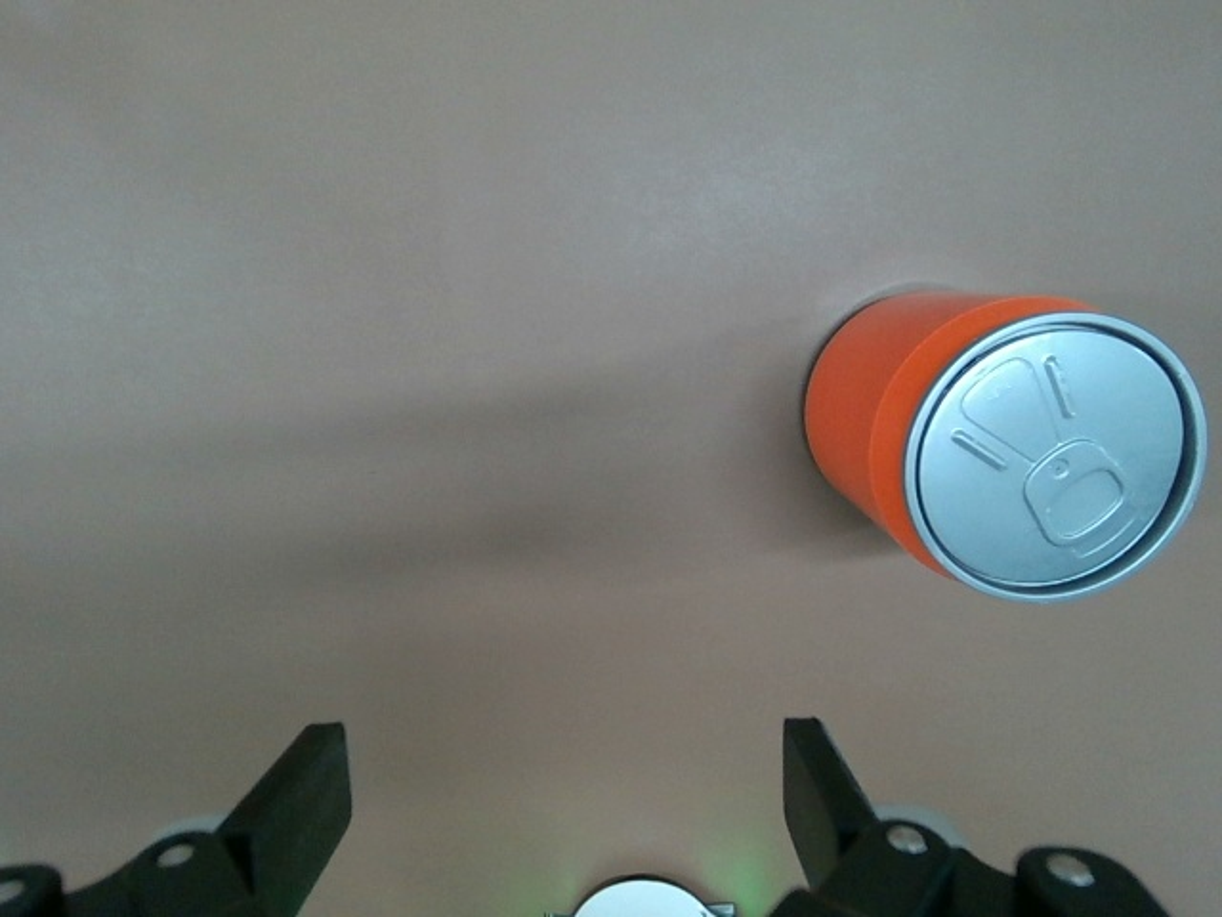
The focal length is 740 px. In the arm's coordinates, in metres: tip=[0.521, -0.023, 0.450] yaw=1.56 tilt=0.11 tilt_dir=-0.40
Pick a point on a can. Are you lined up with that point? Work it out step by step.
Can: at (1003, 459)
Going straight down, the gripper lands at: (620, 412)
Error right in the picture ≈ 0.216 m
Error up in the picture ≈ 0.003 m
Picture right, in the arm's axes = (cos(yaw), sin(yaw)) = (cos(1.56), sin(1.56)) = (0.011, 1.000)
Picture up, in the arm's axes = (-sin(yaw), cos(yaw)) = (-1.000, 0.011)
Move = error right · picture right + error up · picture up = 0.216 · (0.011, 1.000) + 0.003 · (-1.000, 0.011) = (-0.001, 0.216) m
Goal = tip + move = (0.521, -0.023) + (-0.001, 0.216) = (0.520, 0.193) m
Distance to move = √((-0.001)² + 0.216²) = 0.216 m
Lined up (within 0.02 m)? 0.216 ≥ 0.02, so no
